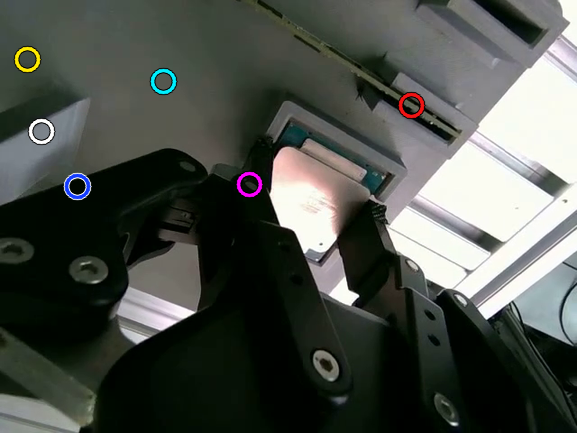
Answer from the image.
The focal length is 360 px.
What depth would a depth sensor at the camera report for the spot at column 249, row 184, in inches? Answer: around 4.6 inches
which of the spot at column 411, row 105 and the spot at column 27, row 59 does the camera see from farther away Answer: the spot at column 27, row 59
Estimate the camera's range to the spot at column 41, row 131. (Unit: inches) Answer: around 4.8 inches
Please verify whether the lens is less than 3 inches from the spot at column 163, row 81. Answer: no
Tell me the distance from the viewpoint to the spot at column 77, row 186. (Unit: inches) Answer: around 3.3 inches
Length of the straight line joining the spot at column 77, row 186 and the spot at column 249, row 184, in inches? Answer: around 1.9 inches
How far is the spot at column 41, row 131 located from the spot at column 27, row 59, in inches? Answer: around 1.4 inches
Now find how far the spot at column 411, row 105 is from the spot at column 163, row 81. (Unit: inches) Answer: around 3.6 inches
